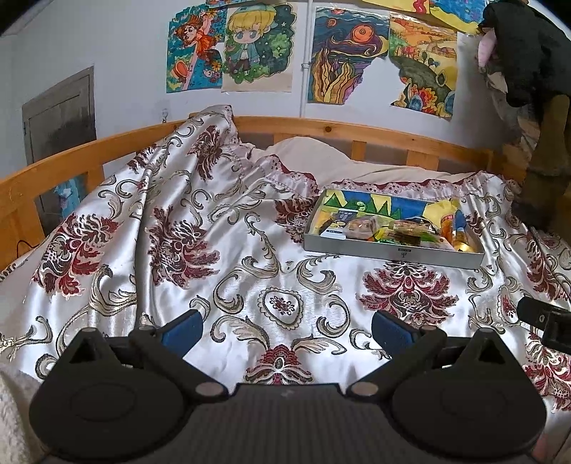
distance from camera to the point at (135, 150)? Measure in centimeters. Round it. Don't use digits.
fifty-four centimetres
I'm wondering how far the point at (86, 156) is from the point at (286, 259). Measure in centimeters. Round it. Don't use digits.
forty-five centimetres
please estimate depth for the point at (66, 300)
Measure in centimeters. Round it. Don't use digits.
twenty-one centimetres
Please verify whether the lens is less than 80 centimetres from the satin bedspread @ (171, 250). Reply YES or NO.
YES
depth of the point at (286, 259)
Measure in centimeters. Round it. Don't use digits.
forty-six centimetres
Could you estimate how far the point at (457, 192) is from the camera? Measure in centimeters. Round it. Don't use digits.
sixty-seven centimetres
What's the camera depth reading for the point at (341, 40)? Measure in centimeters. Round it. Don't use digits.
sixty-eight centimetres
